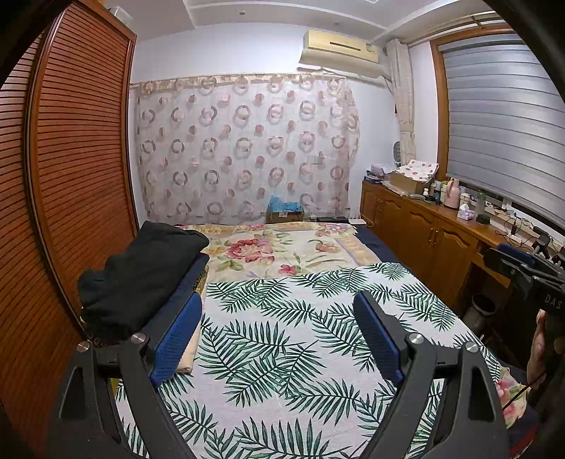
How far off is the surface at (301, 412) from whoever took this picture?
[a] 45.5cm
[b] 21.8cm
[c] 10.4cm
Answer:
b
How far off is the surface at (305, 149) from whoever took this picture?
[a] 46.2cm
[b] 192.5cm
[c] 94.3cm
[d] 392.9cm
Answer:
b
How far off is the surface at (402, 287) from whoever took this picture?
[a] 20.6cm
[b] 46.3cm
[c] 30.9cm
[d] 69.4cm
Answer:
b
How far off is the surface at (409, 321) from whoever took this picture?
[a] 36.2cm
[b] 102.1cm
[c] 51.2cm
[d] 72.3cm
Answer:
a
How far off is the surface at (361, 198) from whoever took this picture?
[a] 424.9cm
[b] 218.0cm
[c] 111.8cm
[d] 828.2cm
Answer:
b
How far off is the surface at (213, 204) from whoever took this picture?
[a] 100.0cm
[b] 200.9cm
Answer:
b
